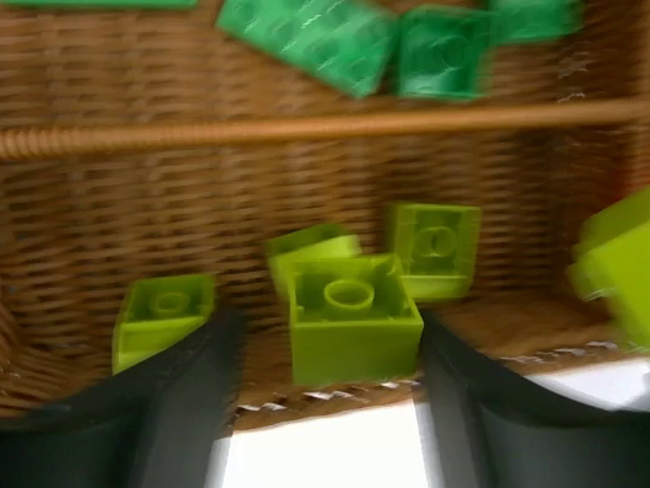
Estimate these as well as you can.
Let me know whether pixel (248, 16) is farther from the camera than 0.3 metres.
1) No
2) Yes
1)
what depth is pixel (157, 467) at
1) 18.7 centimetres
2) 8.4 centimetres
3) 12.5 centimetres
2)
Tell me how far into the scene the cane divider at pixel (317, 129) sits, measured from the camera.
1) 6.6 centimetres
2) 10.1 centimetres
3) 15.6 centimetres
3)
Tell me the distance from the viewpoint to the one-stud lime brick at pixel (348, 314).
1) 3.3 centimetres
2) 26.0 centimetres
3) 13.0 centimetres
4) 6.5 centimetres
3)
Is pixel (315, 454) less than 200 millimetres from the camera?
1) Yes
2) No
2)
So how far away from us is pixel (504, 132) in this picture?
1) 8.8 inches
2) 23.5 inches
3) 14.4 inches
1)
